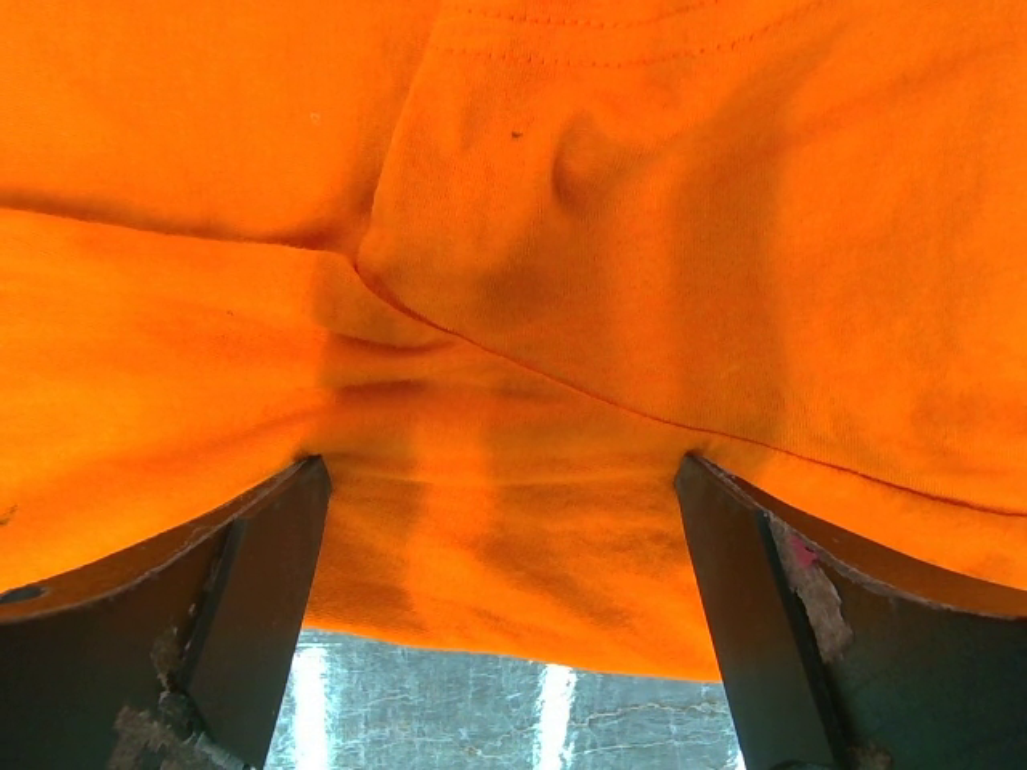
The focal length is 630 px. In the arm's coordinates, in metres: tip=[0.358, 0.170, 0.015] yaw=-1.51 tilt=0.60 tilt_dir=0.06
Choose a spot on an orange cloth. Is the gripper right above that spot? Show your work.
Orange cloth: at (501, 255)
Going straight down, the gripper lands at: (502, 474)
Gap right in the image ≈ 0.000 m
Gap up in the image ≈ 0.051 m
Image right, in the arm's axes = (cos(yaw), sin(yaw)) = (cos(-1.51), sin(-1.51)) = (0.061, -0.998)
Image up, in the arm's axes = (-sin(yaw), cos(yaw)) = (0.998, 0.061)
Move = gap right * image right + gap up * image up = 0.000 * (0.061, -0.998) + 0.051 * (0.998, 0.061) = (0.051, 0.003) m
Target = tip + move = (0.358, 0.170) + (0.051, 0.003) = (0.409, 0.173) m
Distance to move = sqrt(0.051^2 + 0.003^2) = 0.051 m
Lined up (within 0.02 m)? 0.051 >= 0.02, so no
